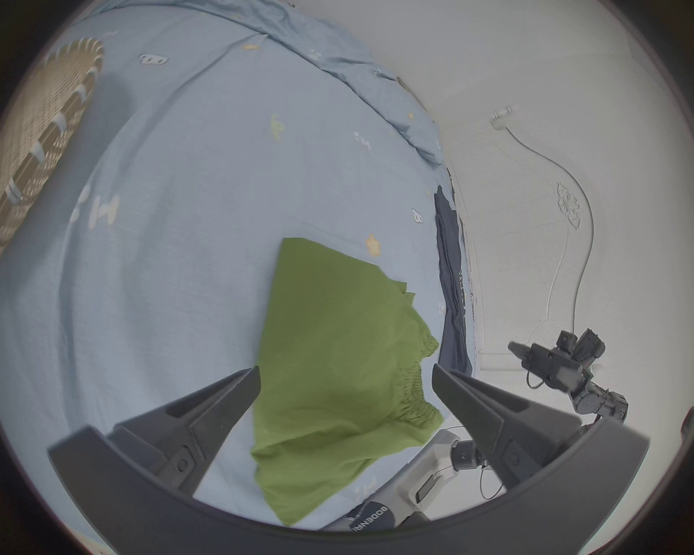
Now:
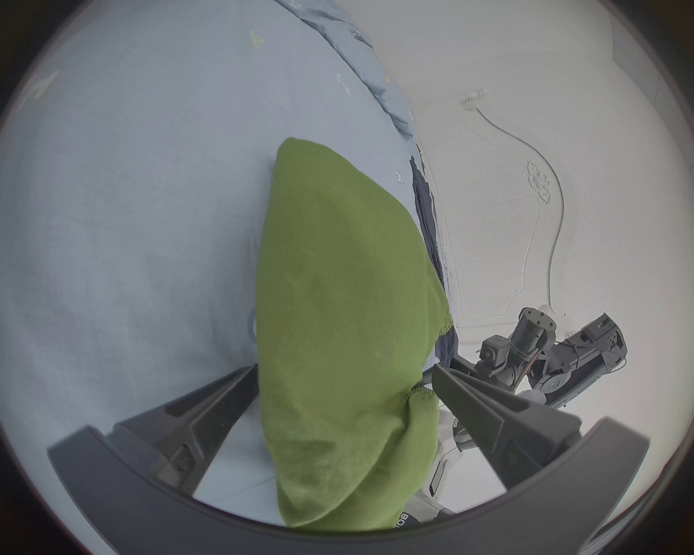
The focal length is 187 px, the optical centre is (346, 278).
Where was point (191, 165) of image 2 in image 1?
[253, 273]
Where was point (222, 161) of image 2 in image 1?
[270, 265]
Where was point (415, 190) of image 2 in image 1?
[437, 225]
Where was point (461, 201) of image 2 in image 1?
[489, 227]
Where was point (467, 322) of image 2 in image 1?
[490, 348]
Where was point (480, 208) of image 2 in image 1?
[508, 234]
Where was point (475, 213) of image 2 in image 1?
[503, 239]
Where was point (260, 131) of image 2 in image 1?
[291, 234]
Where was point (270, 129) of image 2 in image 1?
[298, 229]
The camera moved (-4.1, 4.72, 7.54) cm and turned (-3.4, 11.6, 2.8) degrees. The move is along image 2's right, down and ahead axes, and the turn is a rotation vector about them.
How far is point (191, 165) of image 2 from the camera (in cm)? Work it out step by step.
Same point in image 1: (253, 273)
Lens distortion: too large to triangulate
Depth by eye ~ 6.7 cm
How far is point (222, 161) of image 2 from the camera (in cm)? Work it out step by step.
Same point in image 1: (270, 265)
Lens distortion: too large to triangulate
Depth by eye ~ 8.2 cm
